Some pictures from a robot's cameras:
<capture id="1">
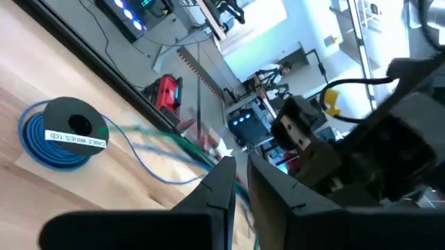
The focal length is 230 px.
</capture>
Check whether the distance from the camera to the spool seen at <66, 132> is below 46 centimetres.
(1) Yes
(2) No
1

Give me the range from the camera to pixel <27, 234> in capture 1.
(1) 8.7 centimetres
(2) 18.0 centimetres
2

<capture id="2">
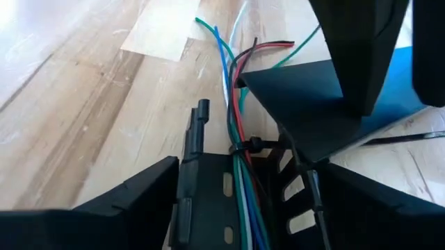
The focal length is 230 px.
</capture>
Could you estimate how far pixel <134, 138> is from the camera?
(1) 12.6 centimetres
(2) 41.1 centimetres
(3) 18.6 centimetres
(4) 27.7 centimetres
1

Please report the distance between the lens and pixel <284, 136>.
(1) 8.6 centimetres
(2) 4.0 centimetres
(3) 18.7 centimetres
1

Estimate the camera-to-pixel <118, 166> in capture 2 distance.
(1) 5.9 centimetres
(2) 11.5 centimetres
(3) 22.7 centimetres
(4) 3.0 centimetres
2

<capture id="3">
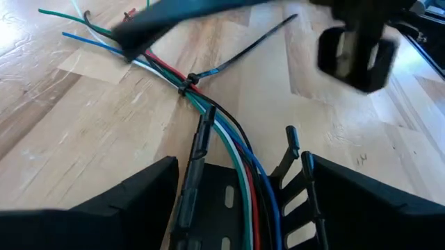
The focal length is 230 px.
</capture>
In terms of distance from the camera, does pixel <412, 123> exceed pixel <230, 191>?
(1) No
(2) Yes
2

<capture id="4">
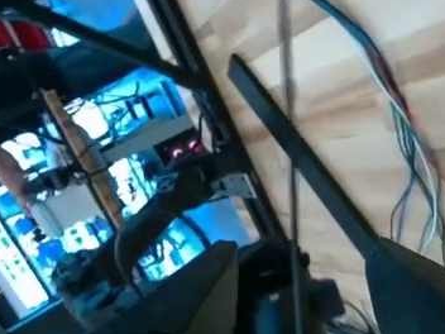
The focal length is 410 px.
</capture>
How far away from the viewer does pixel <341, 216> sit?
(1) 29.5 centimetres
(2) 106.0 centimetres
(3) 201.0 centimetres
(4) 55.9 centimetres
4

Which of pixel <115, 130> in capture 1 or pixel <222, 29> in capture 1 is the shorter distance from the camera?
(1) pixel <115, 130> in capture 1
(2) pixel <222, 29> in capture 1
1

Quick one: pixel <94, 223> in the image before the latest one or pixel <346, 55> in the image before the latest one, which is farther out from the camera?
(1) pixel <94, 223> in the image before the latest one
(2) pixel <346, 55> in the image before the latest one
2

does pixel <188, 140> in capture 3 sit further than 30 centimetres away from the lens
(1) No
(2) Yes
1

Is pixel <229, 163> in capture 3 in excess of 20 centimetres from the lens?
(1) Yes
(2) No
2

